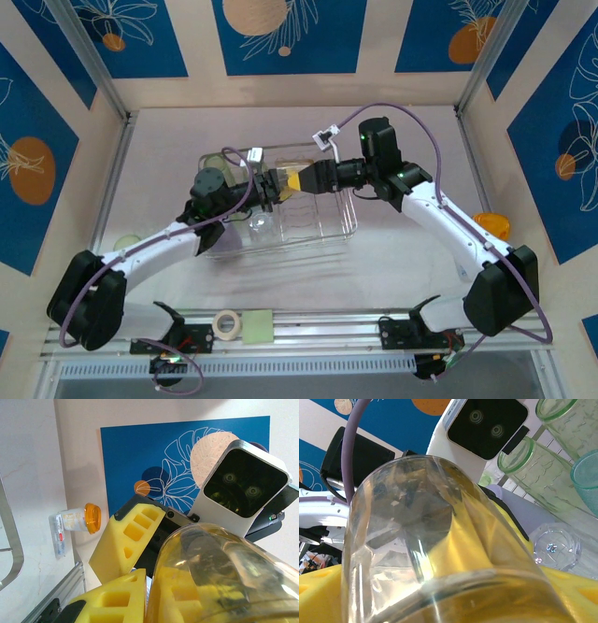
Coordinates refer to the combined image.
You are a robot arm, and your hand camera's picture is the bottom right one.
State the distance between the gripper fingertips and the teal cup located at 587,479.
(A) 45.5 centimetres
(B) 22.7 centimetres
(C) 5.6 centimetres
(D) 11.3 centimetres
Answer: (B)
